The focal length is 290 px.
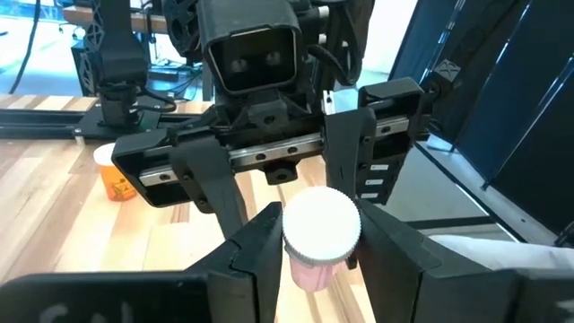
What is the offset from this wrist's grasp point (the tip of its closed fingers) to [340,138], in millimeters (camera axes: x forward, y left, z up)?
(48, -17, 33)

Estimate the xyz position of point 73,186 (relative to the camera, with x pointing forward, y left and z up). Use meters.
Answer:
(0.396, 0.298, -0.030)

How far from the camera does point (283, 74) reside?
0.16 metres

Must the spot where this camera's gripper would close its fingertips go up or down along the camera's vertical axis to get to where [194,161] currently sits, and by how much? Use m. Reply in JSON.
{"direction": "up", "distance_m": 0.020}

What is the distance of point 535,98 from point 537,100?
0.079 feet

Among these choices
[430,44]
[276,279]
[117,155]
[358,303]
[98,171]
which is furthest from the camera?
[430,44]

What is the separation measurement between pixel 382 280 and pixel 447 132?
116.36 inches

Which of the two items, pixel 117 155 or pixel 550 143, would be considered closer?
pixel 117 155

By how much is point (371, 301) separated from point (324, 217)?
0.094 ft

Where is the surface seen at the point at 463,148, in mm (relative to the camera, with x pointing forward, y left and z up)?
(2470, -1483, 135)

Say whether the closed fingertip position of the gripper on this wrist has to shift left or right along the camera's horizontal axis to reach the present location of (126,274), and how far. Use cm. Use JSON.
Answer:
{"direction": "left", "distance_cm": 3.0}

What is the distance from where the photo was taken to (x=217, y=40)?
13.4cm

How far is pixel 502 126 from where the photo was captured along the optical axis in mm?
2091

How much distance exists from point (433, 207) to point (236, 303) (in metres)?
2.10

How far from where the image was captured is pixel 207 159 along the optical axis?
6.04 inches

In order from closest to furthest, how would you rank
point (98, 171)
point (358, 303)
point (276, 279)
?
point (276, 279) → point (358, 303) → point (98, 171)

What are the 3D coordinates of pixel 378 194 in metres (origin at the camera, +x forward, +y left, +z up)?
(0.727, -0.220, -0.075)

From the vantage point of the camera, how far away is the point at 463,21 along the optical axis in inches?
94.34

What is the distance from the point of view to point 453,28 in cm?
248.9

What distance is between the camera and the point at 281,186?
462 mm

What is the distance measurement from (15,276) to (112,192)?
0.13 metres

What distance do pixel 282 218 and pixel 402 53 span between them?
352.5 cm

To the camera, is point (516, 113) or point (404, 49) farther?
point (404, 49)

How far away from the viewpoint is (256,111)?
164 mm

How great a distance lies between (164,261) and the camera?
31.8cm

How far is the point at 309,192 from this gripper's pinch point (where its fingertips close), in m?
0.01

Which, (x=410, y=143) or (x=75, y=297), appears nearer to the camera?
(x=75, y=297)
